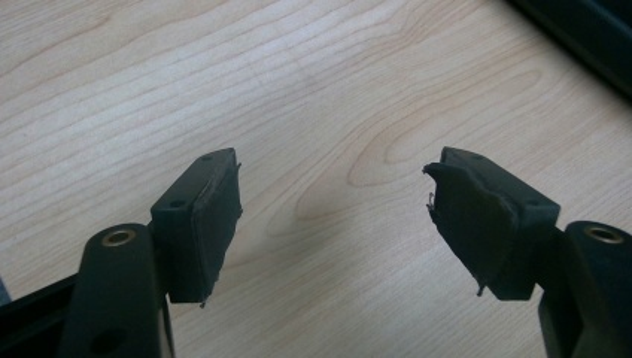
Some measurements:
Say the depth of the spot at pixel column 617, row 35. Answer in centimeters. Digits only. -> 16.2
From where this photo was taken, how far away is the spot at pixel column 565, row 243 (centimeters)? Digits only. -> 6.8
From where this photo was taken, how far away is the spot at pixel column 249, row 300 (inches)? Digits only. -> 5.6
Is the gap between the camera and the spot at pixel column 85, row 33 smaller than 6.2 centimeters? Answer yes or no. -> No.
